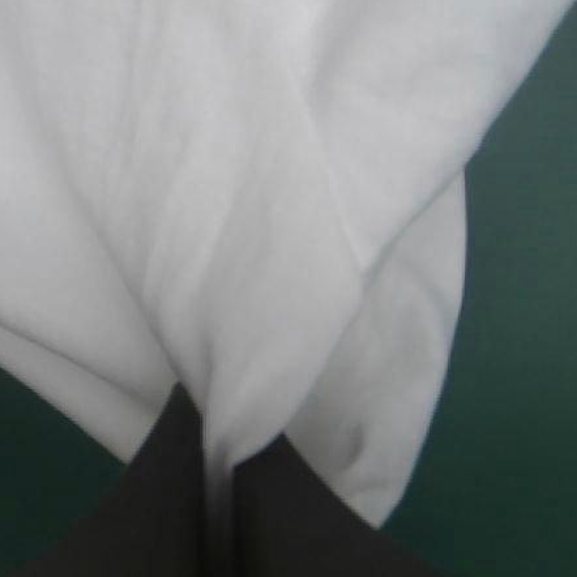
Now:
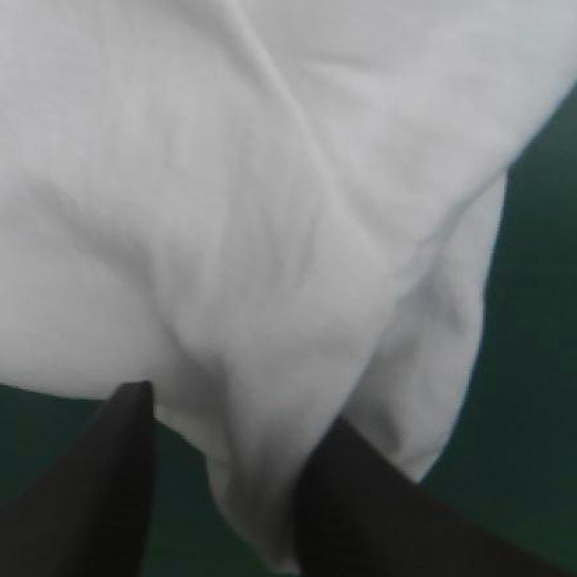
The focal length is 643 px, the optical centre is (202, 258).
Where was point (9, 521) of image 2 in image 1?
on the gripper
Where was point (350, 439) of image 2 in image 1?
on the gripper
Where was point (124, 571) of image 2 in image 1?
on the gripper
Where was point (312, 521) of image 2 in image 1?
on the gripper
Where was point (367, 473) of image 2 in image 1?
on the gripper
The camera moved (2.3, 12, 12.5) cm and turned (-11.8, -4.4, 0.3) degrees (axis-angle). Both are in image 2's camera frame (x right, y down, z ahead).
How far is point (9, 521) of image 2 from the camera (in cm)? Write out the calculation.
In image 1: it moves with the camera, so can't triangulate
Estimated depth ≈ 7.6 cm
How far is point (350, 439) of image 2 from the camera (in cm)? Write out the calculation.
In image 1: it moves with the camera, so can't triangulate
Estimated depth ≈ 9.4 cm
